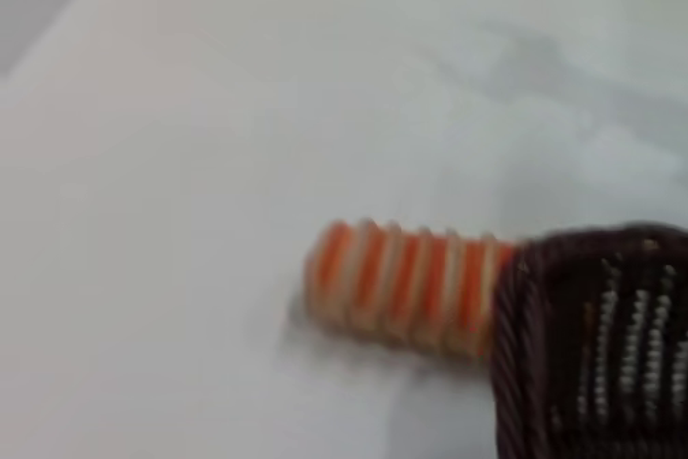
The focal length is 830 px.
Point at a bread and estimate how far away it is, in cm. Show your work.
Location: (404, 284)
Endpoints: (391, 345), (414, 231)
Size in pixels = √((414 - 391)² + (345 - 231)²) = 116 px
True size ≈ 5.7 cm
Distance from the camera = focal length · true size / size in pixels = 830 · 5.7 / 116 = 40.8 cm
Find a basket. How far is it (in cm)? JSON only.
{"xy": [683, 399], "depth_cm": 38.1}
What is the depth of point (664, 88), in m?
0.565
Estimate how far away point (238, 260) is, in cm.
43.2
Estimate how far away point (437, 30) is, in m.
0.594
